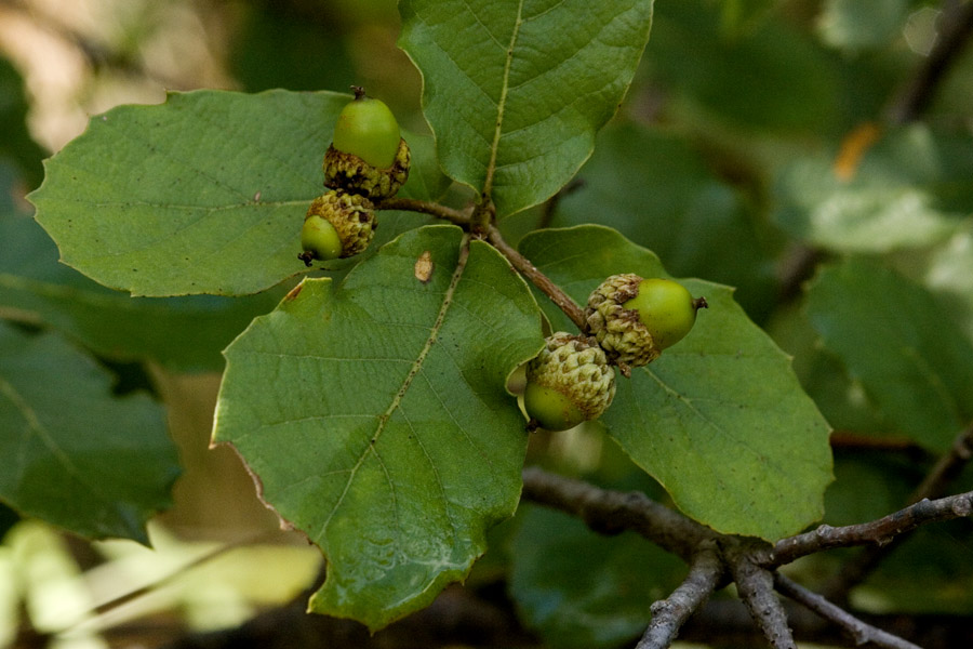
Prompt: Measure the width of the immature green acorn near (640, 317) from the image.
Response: Somewhere near 1.2 centimeters.

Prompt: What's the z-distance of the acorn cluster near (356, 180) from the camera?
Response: About 17.7 centimeters.

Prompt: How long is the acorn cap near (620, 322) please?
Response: Maybe 1.2 centimeters.

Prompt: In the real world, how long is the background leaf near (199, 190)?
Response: Roughly 5.4 centimeters.

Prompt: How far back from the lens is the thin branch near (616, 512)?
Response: Roughly 20.9 centimeters from the viewpoint.

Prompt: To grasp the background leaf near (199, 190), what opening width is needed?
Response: Somewhere near 2.8 centimeters.

